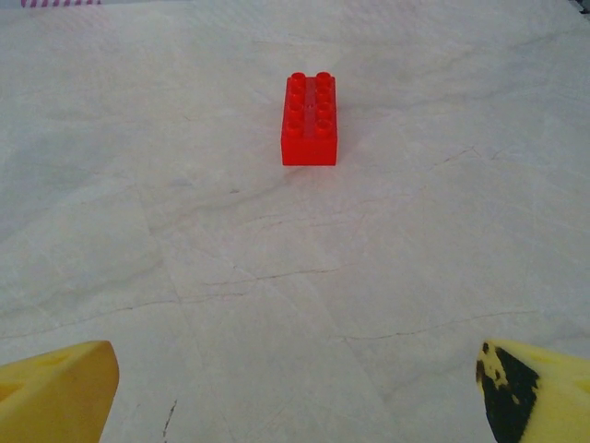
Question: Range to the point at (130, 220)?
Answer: 19.8 centimeters

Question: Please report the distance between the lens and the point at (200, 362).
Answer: 15.1 centimeters

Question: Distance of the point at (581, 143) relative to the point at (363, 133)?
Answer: 13.1 centimeters

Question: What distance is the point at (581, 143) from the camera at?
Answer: 21.8 centimeters

